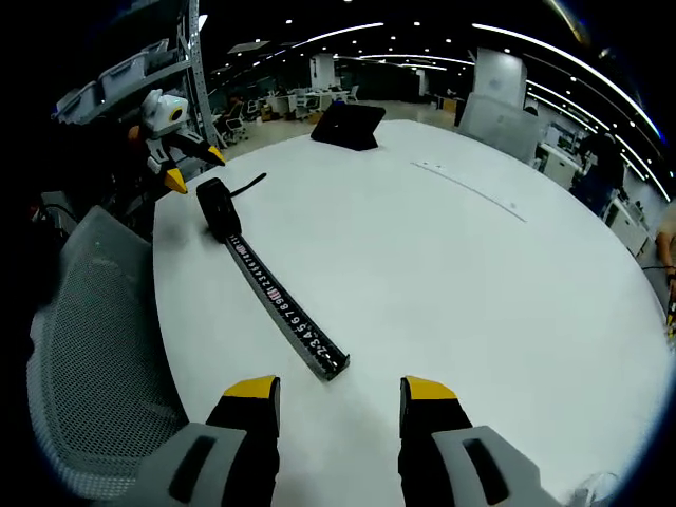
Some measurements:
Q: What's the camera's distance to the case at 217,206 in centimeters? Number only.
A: 28.7
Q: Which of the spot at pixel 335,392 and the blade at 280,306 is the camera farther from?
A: blade at 280,306
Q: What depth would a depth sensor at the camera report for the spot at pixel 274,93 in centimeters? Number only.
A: 395.9
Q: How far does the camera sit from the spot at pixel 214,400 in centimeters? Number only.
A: 15.4
